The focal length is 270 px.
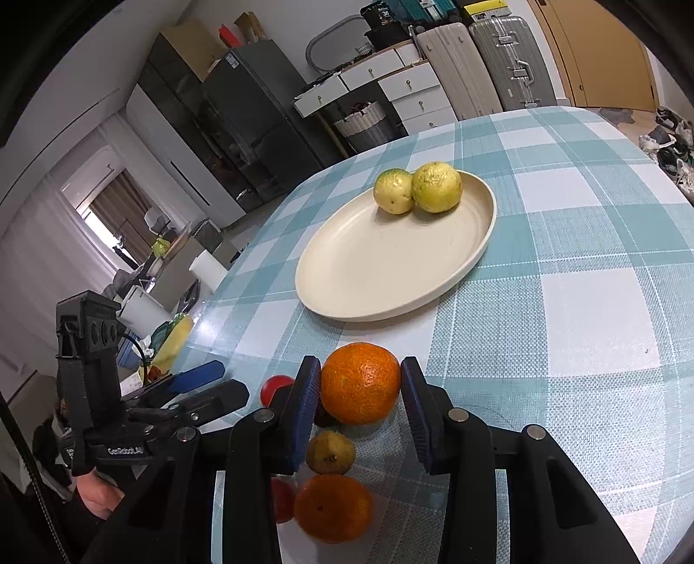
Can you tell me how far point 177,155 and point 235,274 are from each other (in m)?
3.002

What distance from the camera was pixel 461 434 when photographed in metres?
0.069

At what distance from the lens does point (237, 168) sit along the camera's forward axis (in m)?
2.227

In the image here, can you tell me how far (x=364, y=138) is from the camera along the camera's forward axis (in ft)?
5.087

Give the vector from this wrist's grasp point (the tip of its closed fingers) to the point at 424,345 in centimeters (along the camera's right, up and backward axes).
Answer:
(4.1, 0.8, -3.8)

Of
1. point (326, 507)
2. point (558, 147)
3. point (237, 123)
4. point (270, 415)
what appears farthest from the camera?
point (237, 123)

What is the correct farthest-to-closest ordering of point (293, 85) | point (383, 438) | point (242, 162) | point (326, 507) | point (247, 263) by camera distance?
1. point (242, 162)
2. point (293, 85)
3. point (247, 263)
4. point (383, 438)
5. point (326, 507)

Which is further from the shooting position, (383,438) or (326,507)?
(383,438)

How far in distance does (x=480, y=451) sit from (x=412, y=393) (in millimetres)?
38

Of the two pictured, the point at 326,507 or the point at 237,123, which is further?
the point at 237,123

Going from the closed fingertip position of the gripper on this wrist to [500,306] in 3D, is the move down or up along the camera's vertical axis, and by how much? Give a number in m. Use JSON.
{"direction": "up", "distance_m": 0.033}

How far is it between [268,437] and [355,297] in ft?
0.542

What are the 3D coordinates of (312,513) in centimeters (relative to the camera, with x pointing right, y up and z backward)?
(-2.3, -10.2, -9.7)

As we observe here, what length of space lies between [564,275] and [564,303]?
2.3 centimetres

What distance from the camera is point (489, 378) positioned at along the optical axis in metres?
0.131

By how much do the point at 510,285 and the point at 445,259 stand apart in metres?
0.058

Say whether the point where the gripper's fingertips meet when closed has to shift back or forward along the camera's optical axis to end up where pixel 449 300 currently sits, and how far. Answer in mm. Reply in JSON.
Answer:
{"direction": "forward", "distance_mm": 50}

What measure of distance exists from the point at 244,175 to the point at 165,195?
50.88 inches

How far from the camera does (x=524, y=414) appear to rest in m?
0.108

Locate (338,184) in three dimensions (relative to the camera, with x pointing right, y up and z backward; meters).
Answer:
(-0.039, 0.215, -0.461)

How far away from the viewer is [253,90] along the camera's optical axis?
54.09 inches

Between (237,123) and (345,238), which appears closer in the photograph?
(345,238)

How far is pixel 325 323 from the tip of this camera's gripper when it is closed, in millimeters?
109

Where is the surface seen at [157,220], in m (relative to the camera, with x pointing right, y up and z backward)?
(-3.072, 1.223, -3.043)

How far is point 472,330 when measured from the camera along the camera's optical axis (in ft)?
0.508

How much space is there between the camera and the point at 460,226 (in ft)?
0.703

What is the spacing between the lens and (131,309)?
2.021 feet
